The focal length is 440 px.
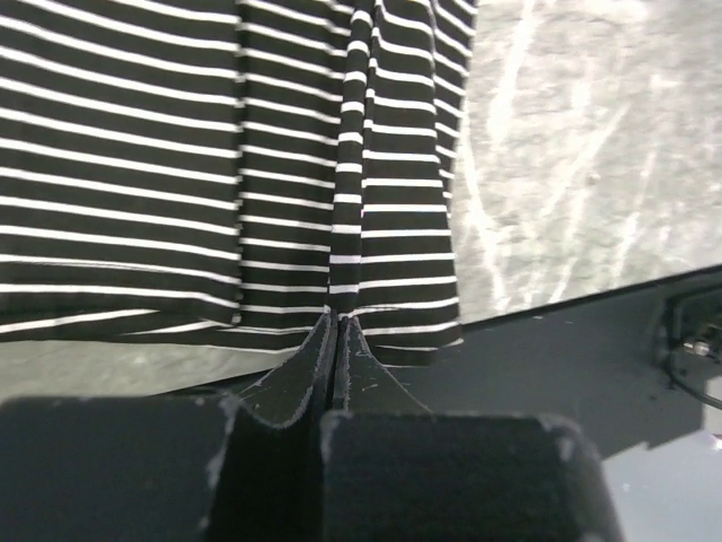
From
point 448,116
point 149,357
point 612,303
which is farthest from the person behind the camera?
point 612,303

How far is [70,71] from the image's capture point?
14.8 cm

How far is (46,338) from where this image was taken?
158 millimetres

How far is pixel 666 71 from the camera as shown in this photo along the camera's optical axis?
28.1 centimetres

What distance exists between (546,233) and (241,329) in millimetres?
181

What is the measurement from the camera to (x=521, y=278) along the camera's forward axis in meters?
0.256

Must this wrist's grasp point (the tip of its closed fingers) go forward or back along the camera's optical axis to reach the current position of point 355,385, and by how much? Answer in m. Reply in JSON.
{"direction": "back", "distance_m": 0.063}

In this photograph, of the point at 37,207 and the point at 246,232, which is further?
the point at 246,232

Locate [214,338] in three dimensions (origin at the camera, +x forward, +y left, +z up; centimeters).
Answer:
(18.7, 6.1, -2.7)

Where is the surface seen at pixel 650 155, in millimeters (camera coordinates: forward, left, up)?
(285, -190, 78)

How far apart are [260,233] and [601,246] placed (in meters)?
0.217

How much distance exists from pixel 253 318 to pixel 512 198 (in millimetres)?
155

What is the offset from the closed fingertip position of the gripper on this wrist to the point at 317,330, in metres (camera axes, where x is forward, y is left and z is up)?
(-0.022, 0.006, 0.001)

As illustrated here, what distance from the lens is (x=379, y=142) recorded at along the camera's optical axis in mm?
196

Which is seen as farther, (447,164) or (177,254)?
(447,164)

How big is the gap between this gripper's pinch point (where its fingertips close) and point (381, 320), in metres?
0.055

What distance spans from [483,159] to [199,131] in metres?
0.144

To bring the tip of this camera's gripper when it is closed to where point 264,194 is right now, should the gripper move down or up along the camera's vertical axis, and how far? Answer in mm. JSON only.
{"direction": "up", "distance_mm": 51}

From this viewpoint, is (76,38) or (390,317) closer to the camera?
(76,38)

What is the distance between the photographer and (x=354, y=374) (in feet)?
0.305

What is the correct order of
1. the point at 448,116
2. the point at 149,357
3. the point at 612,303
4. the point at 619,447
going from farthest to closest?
the point at 619,447 > the point at 612,303 > the point at 448,116 > the point at 149,357

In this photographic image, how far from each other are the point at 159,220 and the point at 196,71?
0.058 metres

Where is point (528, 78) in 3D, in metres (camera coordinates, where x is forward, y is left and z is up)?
(0.239, -0.092, 0.107)

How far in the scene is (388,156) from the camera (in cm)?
19.8

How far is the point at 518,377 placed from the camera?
0.263 m

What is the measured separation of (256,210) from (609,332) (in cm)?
24.4

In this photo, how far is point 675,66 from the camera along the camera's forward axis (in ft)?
0.930
